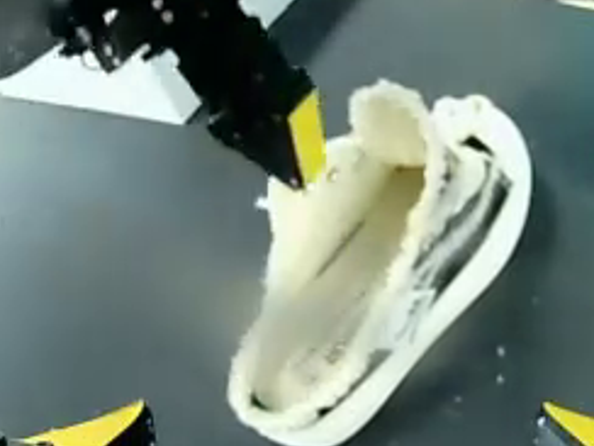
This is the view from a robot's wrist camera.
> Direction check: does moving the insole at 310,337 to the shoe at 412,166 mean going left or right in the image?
right
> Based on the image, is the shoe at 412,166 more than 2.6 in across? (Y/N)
Y.
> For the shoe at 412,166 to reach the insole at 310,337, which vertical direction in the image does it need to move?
down
